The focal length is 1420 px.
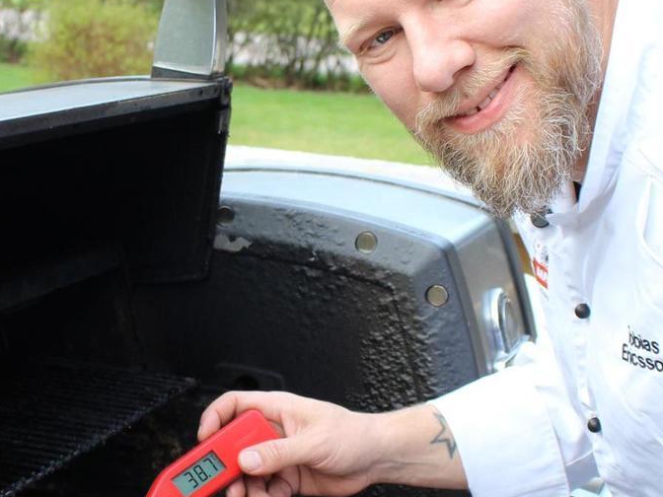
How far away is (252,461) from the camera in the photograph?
6.80 ft

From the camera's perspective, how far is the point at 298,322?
245cm

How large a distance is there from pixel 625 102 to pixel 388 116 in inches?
436

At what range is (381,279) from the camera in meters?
2.36

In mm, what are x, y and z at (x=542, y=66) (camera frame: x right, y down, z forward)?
(243, -212, 1683)

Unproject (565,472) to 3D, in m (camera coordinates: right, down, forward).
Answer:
(0.36, 0.35, 2.25)

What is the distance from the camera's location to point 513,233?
9.14 feet

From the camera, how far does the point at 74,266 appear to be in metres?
2.39

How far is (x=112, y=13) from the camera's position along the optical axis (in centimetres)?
1108

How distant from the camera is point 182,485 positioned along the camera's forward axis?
2.06m

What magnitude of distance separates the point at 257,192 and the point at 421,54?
0.90m

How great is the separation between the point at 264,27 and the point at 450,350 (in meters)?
12.5

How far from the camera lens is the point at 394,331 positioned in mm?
2384

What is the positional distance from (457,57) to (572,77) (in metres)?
0.14

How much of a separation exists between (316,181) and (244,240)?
8.7 inches

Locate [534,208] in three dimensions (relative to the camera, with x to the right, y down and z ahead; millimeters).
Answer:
(249, -49, 1785)

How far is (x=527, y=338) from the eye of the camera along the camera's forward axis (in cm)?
265

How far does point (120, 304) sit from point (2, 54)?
489 inches
